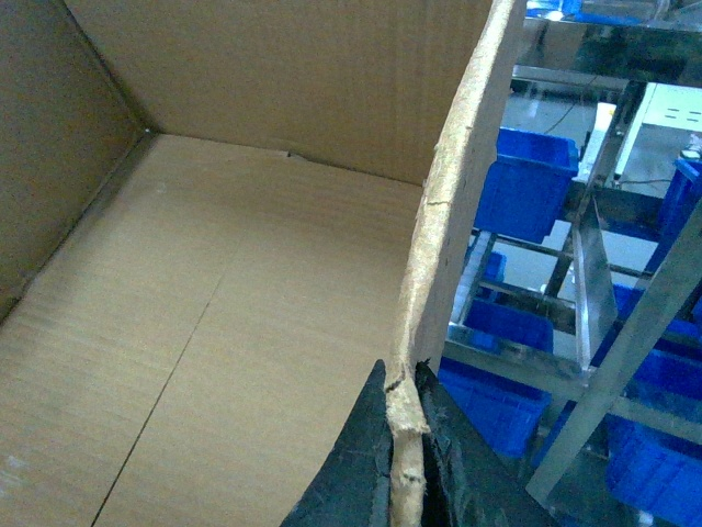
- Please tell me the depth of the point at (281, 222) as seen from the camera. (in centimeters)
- around 32 cm
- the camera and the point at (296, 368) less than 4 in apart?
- no
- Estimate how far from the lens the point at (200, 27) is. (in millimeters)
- around 267 mm
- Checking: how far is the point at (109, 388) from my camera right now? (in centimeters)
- around 27 cm
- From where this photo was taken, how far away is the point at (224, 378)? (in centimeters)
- around 27 cm
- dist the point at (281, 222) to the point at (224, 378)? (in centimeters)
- around 12 cm
